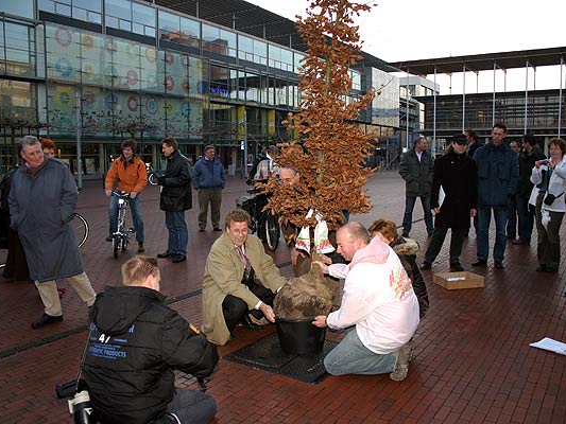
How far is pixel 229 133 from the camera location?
41.4 m

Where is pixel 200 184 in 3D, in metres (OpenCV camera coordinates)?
(-1.80, -0.59, 12.06)

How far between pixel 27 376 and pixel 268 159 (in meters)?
8.46

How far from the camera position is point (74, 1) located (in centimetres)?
3290

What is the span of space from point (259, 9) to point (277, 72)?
826 centimetres

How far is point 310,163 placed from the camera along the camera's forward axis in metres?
5.32

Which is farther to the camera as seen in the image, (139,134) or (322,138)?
(139,134)

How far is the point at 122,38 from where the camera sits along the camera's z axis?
116 ft

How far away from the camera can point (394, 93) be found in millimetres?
68524

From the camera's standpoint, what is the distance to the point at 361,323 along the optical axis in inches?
169

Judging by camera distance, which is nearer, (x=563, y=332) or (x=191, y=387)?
(x=191, y=387)

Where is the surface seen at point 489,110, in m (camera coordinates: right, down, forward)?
(20.66, -10.17, 55.97)

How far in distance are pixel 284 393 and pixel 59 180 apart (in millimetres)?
3178

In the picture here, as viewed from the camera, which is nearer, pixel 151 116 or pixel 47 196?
pixel 47 196

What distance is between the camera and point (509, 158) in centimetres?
834

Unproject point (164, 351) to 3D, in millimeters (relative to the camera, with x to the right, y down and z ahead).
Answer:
(-619, 727, 2888)

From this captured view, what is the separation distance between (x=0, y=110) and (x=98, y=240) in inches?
856

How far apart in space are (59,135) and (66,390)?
3129cm

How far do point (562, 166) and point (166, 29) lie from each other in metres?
35.7

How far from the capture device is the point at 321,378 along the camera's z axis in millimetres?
4398

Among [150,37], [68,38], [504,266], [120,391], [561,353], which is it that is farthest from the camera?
[150,37]

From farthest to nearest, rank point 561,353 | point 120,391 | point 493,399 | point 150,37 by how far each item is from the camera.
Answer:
point 150,37 → point 561,353 → point 493,399 → point 120,391

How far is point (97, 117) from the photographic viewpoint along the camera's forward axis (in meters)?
33.1
